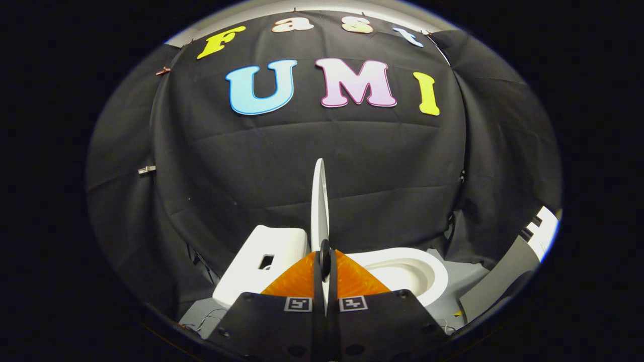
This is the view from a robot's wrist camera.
distant one of point 419,111, point 387,254 = point 419,111
distant one of the toilet bowl at 402,274, the tank at 261,266 = the toilet bowl
distant one of point 366,254, point 351,113 = point 351,113
